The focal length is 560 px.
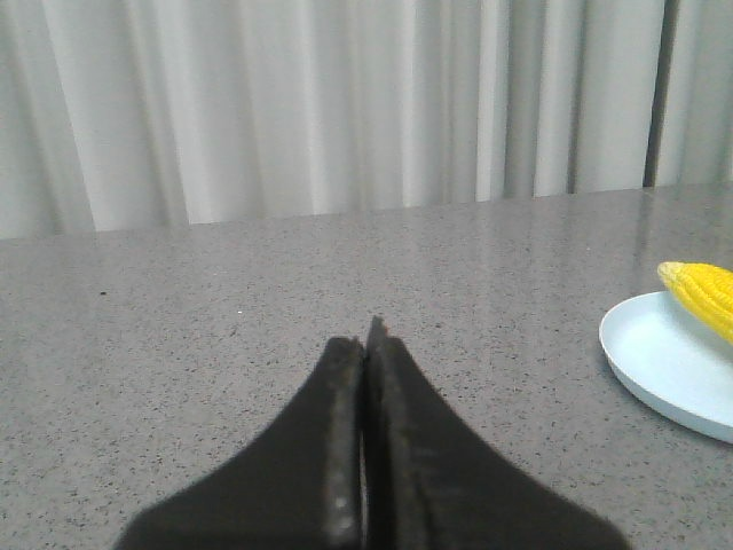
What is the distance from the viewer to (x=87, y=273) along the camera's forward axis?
64.9cm

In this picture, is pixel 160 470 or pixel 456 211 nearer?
pixel 160 470

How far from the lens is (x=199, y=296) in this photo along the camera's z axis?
1.893 ft

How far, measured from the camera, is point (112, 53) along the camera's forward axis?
72.2 centimetres

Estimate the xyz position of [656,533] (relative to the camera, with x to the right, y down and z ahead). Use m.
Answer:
(0.147, 0.145, 0.288)

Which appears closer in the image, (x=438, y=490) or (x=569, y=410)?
(x=438, y=490)

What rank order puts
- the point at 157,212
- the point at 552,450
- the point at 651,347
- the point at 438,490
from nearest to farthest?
the point at 438,490
the point at 552,450
the point at 651,347
the point at 157,212

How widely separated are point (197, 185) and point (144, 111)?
11.8cm

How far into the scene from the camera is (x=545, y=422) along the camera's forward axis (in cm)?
36.9

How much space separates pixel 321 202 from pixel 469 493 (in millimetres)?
743

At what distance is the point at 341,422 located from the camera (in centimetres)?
8.3

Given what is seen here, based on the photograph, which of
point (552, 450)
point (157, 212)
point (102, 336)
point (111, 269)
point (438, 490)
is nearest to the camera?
point (438, 490)

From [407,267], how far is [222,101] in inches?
13.57

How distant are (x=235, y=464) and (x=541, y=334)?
0.43m

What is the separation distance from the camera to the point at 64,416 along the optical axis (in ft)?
1.33

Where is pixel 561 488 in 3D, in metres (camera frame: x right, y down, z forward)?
(0.109, 0.134, 0.318)

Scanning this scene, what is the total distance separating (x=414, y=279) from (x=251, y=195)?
1.067 feet

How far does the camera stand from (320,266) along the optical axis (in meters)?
0.63

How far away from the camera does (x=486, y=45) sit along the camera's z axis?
2.427ft

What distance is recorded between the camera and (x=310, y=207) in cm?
80.7

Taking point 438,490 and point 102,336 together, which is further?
point 102,336

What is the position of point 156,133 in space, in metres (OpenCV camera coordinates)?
(-0.288, -0.158, 0.770)

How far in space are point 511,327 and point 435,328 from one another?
0.210 feet
